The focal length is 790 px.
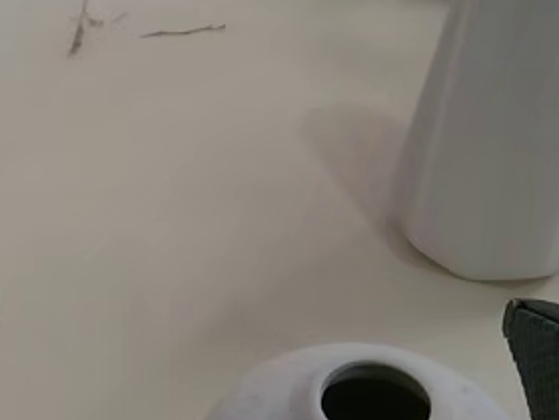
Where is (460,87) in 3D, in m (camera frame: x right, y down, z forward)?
(0.058, -0.039, 0.268)

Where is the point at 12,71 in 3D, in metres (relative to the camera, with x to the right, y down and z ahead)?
(-0.146, -0.076, 0.425)

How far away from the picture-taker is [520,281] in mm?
287

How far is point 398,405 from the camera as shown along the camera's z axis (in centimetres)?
14.0

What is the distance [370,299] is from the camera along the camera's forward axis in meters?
0.282

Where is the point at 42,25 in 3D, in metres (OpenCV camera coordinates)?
(-0.143, -0.112, 0.474)

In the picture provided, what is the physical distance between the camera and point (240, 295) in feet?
0.913

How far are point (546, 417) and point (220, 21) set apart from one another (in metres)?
0.409

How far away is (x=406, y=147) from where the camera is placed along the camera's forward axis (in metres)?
0.302

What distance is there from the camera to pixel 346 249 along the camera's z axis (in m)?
0.302

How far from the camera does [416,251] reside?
0.992 ft

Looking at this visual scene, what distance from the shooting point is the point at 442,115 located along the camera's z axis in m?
0.275

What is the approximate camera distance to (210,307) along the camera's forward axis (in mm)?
272
